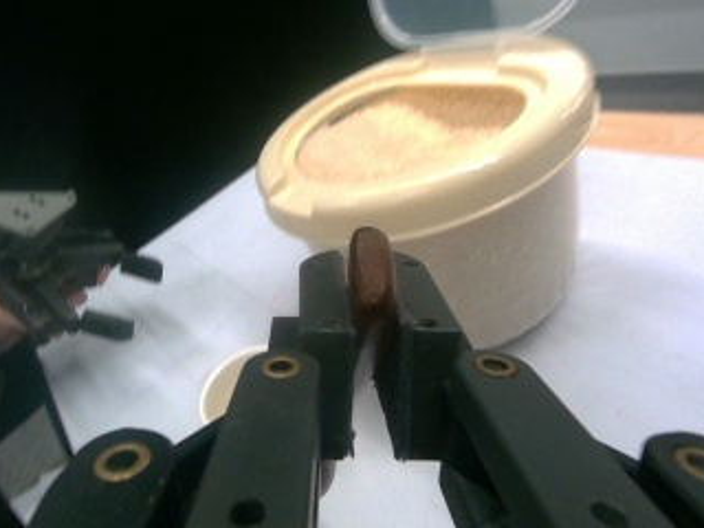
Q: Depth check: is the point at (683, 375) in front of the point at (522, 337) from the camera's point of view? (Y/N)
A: Y
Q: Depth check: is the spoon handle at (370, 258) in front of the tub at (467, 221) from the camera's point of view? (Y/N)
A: Y
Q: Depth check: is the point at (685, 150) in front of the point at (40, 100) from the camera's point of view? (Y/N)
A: Y
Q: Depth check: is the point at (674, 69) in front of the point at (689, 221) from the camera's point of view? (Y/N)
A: N
